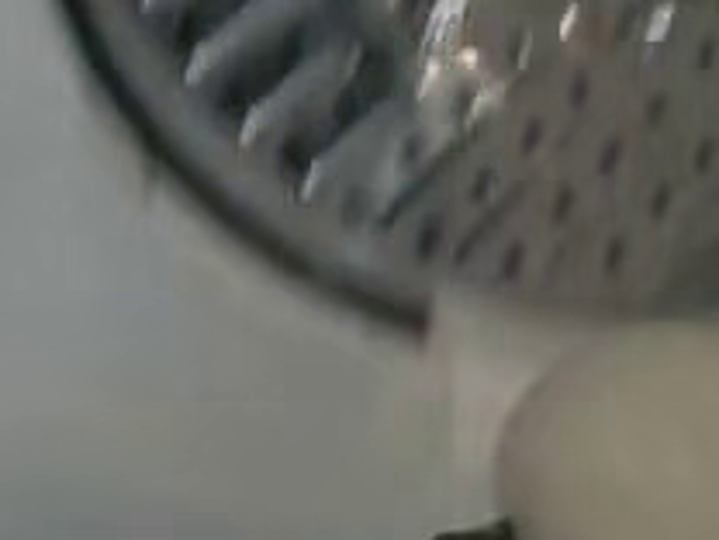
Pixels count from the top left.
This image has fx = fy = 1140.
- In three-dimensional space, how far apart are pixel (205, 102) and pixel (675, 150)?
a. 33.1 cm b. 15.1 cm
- b
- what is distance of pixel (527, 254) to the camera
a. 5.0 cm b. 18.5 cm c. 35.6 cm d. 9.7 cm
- c
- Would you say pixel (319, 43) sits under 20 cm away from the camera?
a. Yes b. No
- b
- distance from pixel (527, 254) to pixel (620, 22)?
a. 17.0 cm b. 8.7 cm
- b
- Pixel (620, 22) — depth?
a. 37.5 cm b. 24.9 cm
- a
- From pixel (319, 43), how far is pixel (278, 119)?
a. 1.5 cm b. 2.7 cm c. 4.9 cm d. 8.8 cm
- b
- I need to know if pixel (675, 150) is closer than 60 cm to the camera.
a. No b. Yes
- b
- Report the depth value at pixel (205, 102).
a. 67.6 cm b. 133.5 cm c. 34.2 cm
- c
